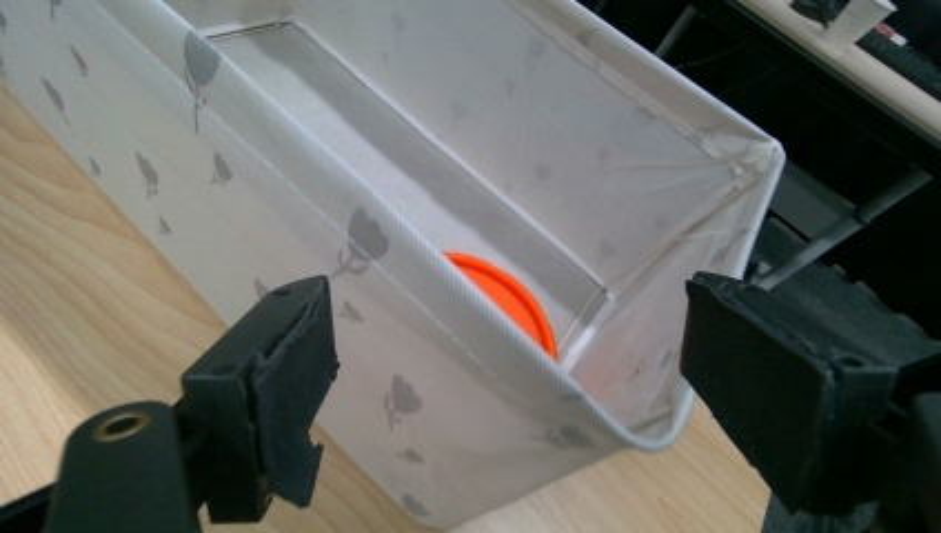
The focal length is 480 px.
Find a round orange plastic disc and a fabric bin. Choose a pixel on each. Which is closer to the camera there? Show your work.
Round orange plastic disc: pixel (491, 278), depth ≈ 41.5 cm
Fabric bin: pixel (365, 127), depth ≈ 46.6 cm
Comparison: 41.5 < 46.6
Closer to the camera: round orange plastic disc
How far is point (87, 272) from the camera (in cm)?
30.4
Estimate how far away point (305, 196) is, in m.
0.18
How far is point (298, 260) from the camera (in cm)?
20.2
